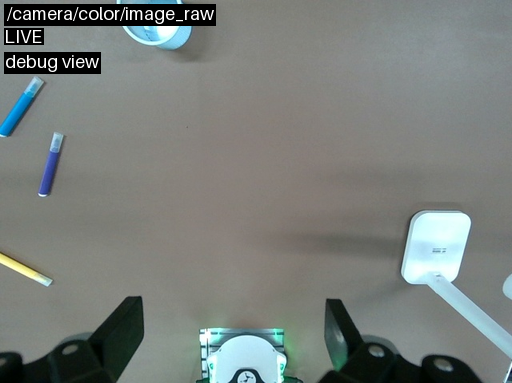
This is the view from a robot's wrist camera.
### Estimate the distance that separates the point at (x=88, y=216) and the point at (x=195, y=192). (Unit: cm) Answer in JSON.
{"result_cm": 22.7}

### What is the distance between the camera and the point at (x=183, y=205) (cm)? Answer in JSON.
{"result_cm": 62.0}

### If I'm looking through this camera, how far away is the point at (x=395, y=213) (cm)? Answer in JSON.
{"result_cm": 63.5}

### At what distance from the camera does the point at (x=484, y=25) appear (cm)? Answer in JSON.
{"result_cm": 52.8}

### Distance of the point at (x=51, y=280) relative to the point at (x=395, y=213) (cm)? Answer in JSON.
{"result_cm": 74.9}

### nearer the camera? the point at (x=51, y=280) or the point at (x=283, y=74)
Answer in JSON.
{"result": "point at (x=283, y=74)"}

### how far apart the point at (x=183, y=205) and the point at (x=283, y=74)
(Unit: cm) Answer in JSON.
{"result_cm": 31.3}

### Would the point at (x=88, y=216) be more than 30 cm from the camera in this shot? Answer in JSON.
{"result": true}

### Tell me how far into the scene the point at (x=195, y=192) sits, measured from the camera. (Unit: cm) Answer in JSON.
{"result_cm": 61.2}

